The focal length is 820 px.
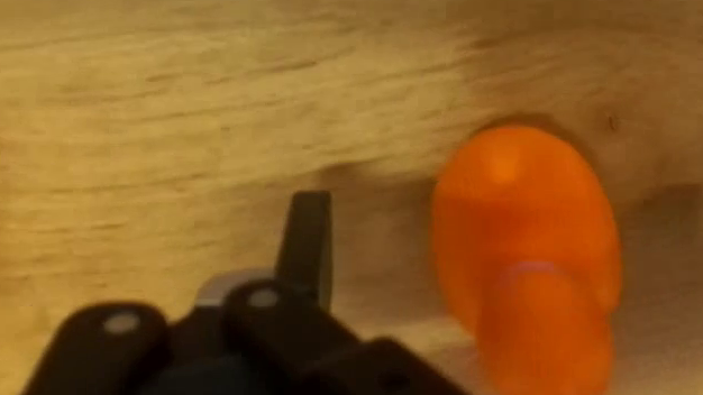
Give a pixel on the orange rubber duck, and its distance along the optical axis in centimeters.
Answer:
[526,214], 15.4 centimeters

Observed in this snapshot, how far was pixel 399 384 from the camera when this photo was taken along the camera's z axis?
93 millimetres

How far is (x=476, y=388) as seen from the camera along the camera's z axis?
19.2 cm

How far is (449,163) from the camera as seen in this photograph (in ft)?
0.54

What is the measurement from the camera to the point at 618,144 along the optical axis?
0.547 ft

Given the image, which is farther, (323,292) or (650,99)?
(650,99)

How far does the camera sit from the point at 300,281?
0.13 m

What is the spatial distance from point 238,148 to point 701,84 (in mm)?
96

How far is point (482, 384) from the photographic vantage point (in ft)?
0.63

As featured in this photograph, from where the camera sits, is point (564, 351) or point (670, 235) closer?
point (564, 351)

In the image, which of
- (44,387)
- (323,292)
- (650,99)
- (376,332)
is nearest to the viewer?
(44,387)

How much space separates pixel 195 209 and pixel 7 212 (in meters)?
0.04

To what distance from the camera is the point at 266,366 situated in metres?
0.11

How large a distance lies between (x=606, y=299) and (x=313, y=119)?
2.71 inches

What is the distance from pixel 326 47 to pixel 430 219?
43mm

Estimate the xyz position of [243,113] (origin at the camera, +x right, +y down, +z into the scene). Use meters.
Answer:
(-0.023, -0.018, 0.174)

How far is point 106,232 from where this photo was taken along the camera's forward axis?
18.7 centimetres

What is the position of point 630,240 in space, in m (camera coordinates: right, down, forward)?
(0.059, 0.009, 0.175)
